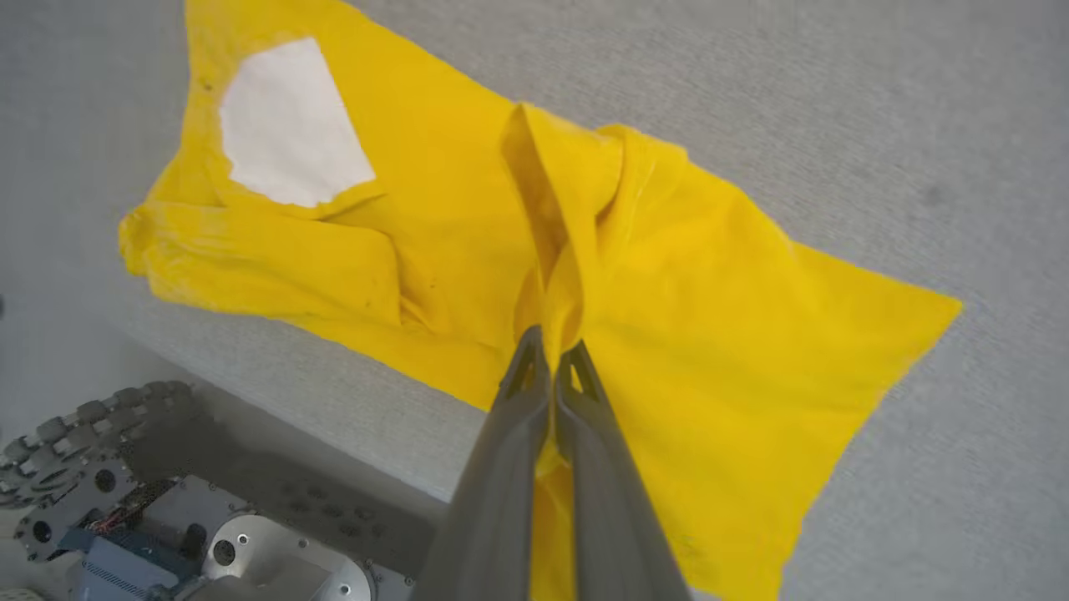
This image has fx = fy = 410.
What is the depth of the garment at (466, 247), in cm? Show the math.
True size: about 32.6 cm
Edges: (188, 97), (841, 450)
Apparent size = sqrt((841 - 188)^2 + (450 - 97)^2) = 742 px
Distance = focal length * true size / apparent size = 410 * 32.6 / 742 = 18.0 cm
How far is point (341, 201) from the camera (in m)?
0.168
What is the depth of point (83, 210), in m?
0.201
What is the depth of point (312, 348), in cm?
20.1
